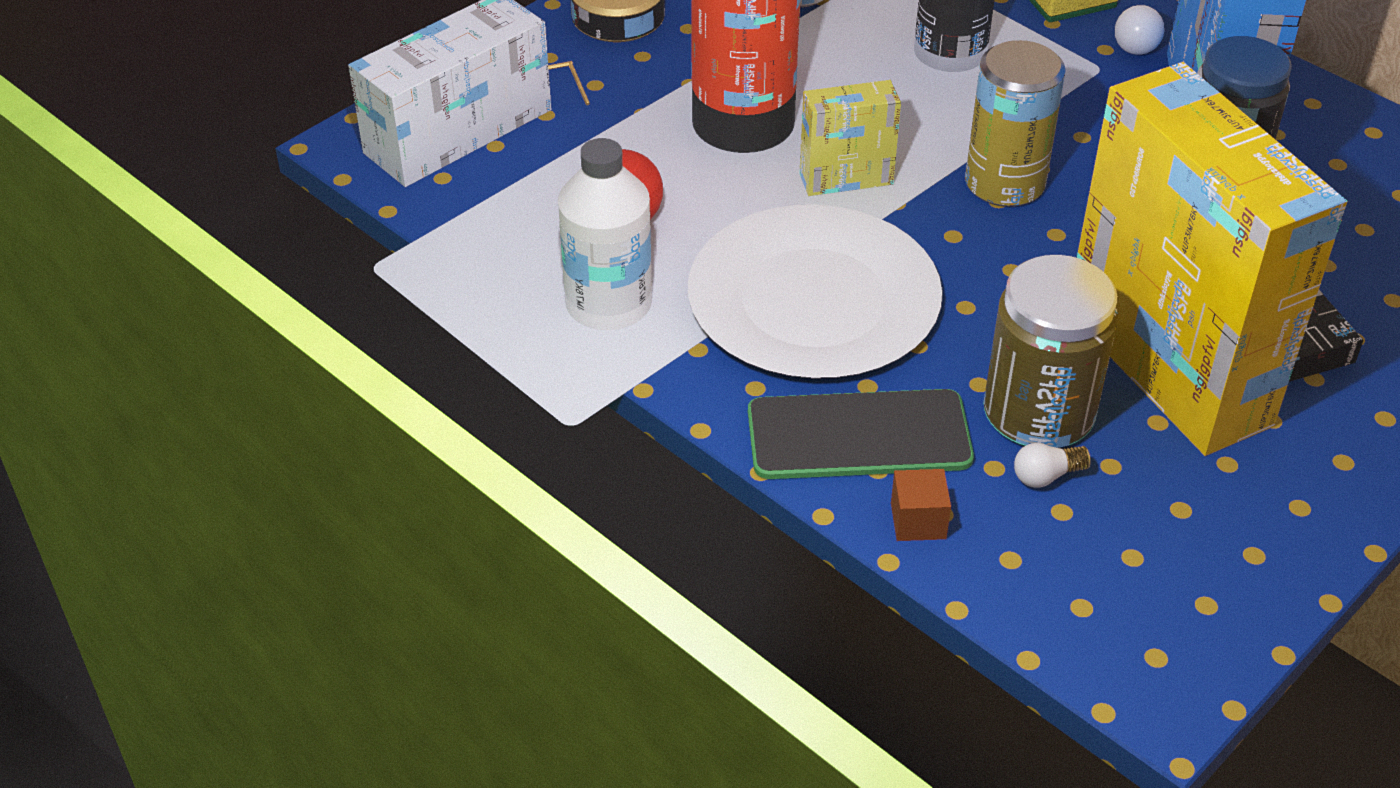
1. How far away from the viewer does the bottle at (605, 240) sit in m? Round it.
~1.3 meters
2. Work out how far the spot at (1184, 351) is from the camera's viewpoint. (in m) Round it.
~1.3 meters
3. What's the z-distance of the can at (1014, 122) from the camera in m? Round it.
~1.4 meters
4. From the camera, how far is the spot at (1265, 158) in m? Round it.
~1.2 meters
